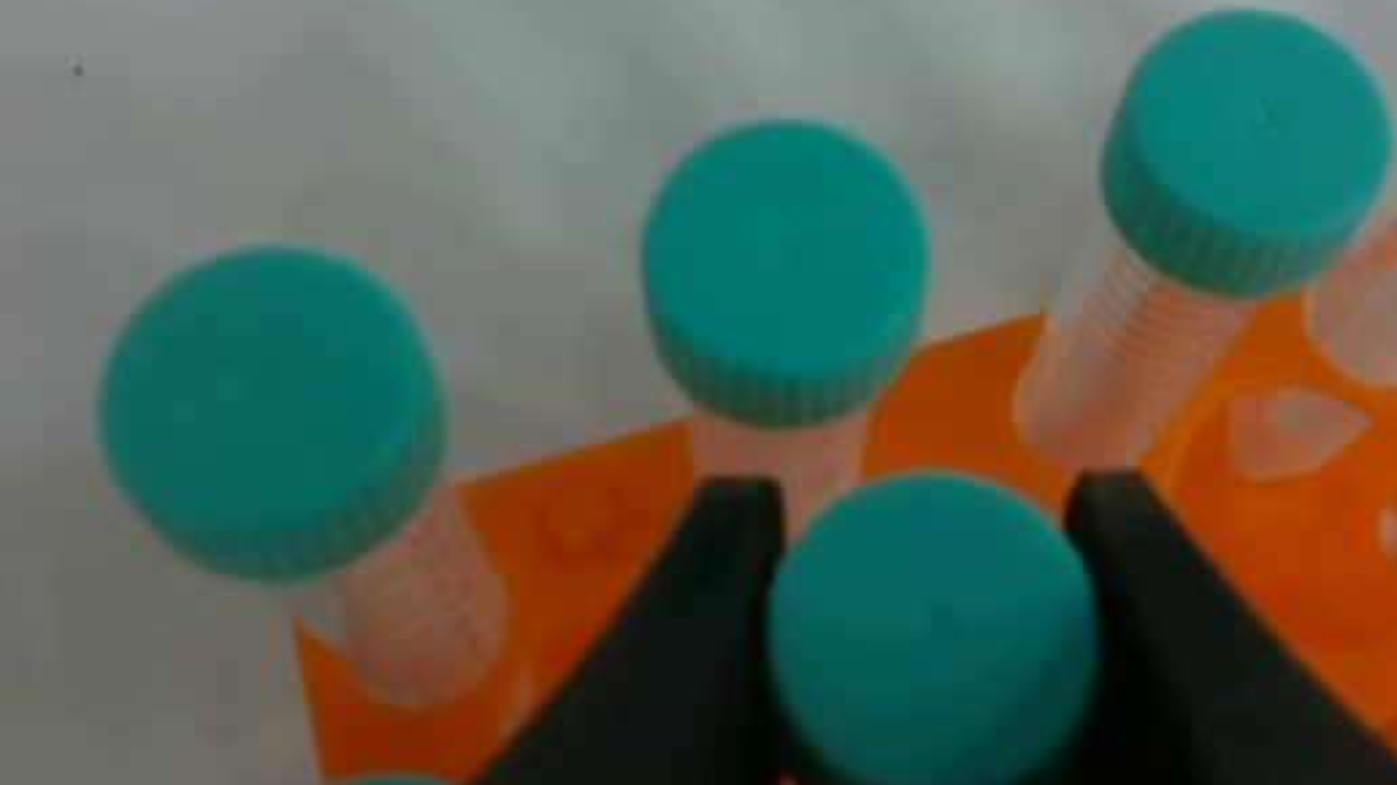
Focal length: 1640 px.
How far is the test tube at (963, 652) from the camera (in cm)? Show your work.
True size: about 1.9 cm
Edge pixels: (767, 652), (1097, 652)
Apparent size = 1097 - 767 = 330 px
Distance from the camera = focal length * true size / apparent size = 1640 * 1.9 / 330 = 9.4 cm
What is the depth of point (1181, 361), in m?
0.15
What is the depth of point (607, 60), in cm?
25.7
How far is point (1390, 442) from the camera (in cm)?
19.2
